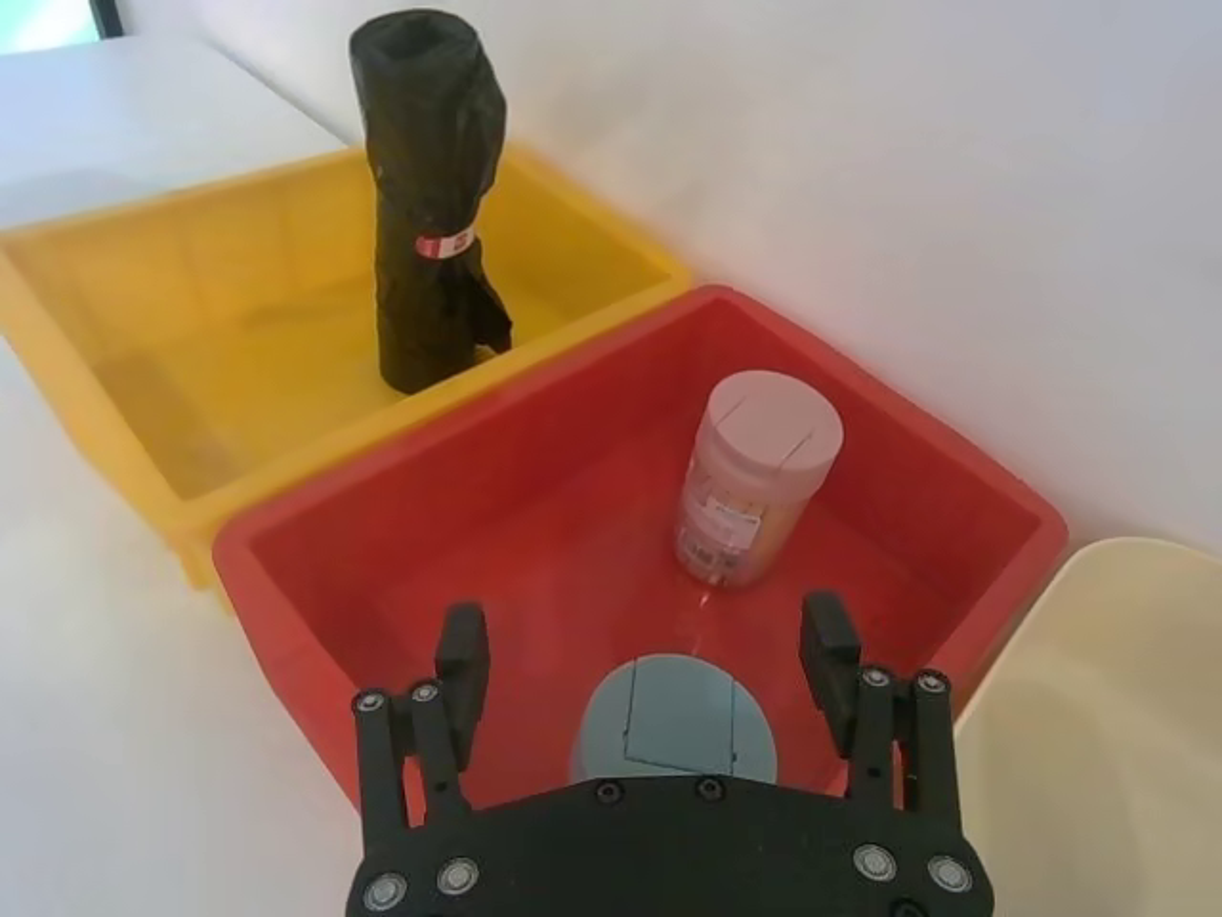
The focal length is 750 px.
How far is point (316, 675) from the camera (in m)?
0.20
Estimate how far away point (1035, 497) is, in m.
0.28
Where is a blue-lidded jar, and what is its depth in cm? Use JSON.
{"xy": [674, 715], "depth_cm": 18.6}
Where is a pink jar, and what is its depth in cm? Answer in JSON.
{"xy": [755, 480], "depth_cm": 25.9}
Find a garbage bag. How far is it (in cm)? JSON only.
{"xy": [432, 193], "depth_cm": 27.6}
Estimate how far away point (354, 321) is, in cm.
38.5
